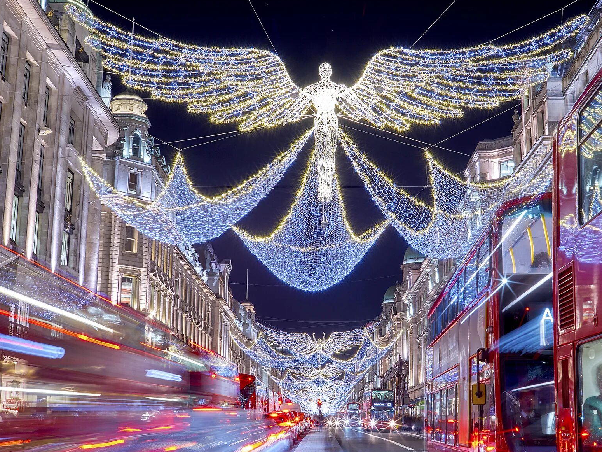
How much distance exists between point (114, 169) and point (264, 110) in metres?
37.3

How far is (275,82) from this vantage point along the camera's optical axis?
1368 cm

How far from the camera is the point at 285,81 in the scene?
543 inches

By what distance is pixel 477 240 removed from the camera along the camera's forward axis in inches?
398

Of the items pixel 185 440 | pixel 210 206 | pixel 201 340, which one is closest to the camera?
pixel 185 440

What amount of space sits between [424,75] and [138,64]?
5.44 metres

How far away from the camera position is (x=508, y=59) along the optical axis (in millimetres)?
12591

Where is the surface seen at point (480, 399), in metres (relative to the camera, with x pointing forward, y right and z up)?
(7.91, 1.88, -1.82)

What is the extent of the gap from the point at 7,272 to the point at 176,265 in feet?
176

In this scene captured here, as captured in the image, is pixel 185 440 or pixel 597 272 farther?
pixel 185 440

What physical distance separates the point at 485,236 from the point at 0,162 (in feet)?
75.3

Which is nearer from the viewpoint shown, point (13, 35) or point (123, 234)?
point (13, 35)

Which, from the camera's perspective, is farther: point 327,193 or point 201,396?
point 201,396

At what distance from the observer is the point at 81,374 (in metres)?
10.7

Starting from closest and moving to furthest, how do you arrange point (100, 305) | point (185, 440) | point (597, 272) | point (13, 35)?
point (597, 272) → point (100, 305) → point (185, 440) → point (13, 35)

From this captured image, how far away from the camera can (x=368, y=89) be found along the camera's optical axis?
1362cm

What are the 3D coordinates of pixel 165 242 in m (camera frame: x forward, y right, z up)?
(53.51, -9.46, -1.15)

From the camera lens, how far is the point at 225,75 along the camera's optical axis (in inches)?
526

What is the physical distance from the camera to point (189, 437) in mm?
16403

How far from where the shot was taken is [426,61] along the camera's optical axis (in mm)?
12432

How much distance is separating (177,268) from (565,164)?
5730 centimetres

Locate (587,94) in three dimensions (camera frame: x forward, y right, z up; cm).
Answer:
(572, 218, 100)

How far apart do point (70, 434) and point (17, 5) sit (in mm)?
23892
